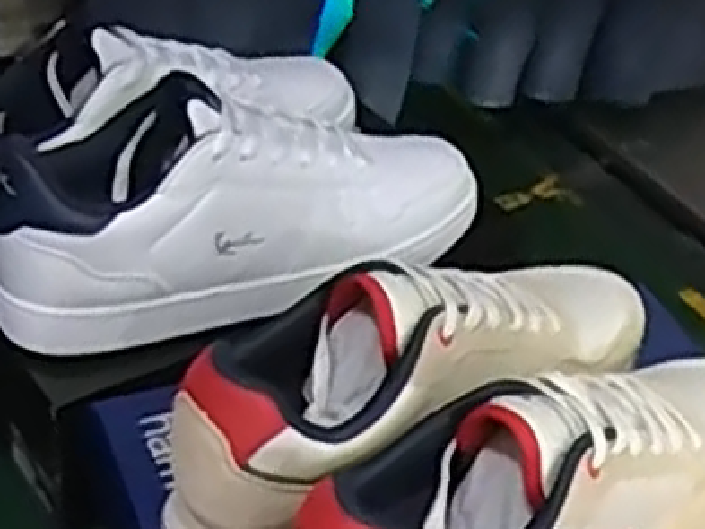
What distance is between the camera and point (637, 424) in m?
0.522

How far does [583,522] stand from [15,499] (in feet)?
1.259

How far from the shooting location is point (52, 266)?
2.056 feet

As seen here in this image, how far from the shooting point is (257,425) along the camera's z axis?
0.494 metres

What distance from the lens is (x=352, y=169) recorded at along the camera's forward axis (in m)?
0.712

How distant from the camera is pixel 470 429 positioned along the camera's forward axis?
1.640 feet

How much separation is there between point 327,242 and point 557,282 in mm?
135

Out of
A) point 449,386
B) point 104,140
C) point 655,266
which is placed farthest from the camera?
point 655,266

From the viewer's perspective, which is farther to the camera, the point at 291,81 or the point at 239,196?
the point at 291,81

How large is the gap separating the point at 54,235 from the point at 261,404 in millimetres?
190

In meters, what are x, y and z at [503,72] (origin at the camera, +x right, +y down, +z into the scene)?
(0.127, -0.162, 1.032)

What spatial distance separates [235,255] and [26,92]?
180 millimetres

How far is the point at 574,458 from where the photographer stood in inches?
18.80

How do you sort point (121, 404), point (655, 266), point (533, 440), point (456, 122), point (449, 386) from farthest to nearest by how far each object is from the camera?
point (456, 122) > point (655, 266) > point (121, 404) > point (449, 386) > point (533, 440)

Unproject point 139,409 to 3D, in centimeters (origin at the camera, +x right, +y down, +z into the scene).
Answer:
(-11.2, 7.6, 61.9)

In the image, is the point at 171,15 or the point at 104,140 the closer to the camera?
the point at 104,140

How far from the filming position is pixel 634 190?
1055mm

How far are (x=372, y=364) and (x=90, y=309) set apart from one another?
0.567 ft

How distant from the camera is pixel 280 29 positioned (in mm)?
887

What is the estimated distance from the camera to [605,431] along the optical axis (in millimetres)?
496

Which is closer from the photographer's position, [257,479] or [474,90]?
[257,479]

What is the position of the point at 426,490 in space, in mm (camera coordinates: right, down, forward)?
(32, 97, 510)

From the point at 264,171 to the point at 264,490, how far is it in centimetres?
21.6
